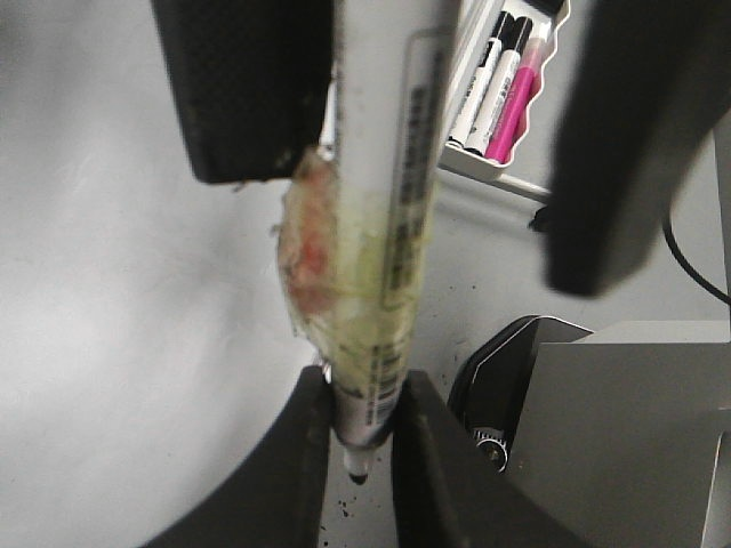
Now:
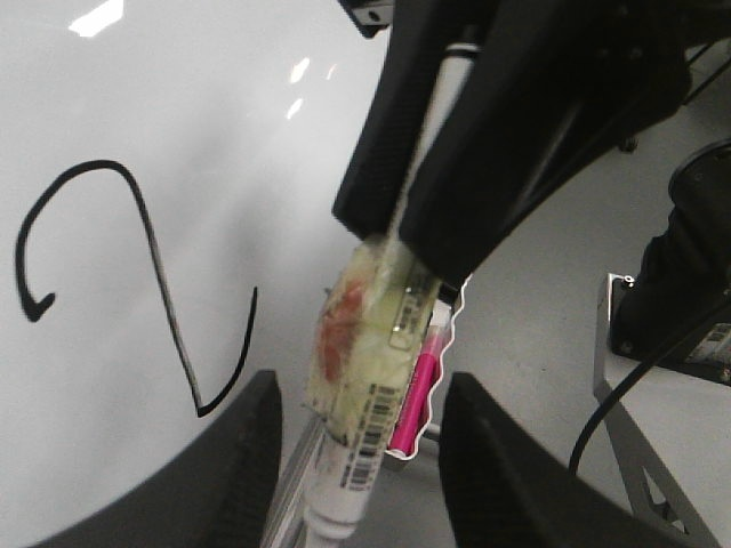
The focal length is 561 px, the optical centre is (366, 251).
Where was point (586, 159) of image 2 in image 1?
moved
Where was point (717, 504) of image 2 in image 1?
out of view
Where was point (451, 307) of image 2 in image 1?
[553, 19]
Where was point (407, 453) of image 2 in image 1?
[501, 162]
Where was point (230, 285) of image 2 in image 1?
out of view
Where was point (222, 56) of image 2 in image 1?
out of view
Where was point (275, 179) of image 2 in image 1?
out of view
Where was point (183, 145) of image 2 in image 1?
out of view
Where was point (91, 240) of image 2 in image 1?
out of view
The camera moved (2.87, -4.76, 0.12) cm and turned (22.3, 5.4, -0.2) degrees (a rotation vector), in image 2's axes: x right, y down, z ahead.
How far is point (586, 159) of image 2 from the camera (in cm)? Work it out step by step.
Match in image 1: it moved, so can't triangulate
Depth by eye ≈ 12.4 cm
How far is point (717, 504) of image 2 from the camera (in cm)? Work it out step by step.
Match in image 1: out of view, so can't triangulate
Depth by eye ≈ 38.8 cm
